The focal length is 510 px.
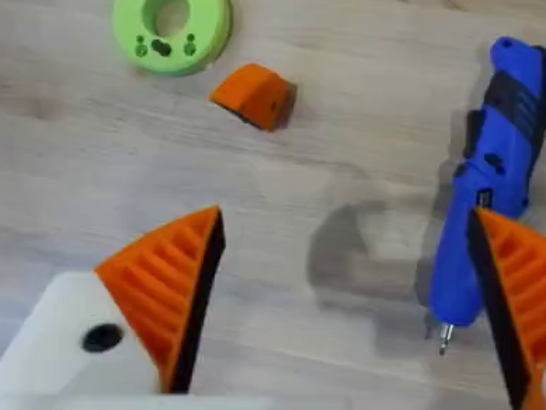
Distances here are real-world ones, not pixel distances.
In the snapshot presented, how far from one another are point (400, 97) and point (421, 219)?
95 mm

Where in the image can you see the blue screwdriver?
(486, 202)

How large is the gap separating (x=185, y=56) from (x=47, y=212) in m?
0.173

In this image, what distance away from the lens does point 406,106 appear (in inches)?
15.00

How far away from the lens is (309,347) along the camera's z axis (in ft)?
1.304

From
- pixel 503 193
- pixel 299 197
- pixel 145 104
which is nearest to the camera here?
pixel 503 193

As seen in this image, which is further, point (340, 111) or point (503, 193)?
point (340, 111)

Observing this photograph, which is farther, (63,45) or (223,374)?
(63,45)

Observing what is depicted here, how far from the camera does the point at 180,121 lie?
421 mm

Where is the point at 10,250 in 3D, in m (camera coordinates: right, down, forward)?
(-0.211, 0.037, 0.453)

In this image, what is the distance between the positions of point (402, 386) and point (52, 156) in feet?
1.093

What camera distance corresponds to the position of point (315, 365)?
0.397 metres

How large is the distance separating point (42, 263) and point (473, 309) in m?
0.340

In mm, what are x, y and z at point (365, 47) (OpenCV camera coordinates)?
(71, -122, 388)

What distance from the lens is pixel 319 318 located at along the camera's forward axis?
0.396m

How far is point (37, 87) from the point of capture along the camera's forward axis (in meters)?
0.448

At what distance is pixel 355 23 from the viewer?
15.35 inches

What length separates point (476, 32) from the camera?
36.9cm
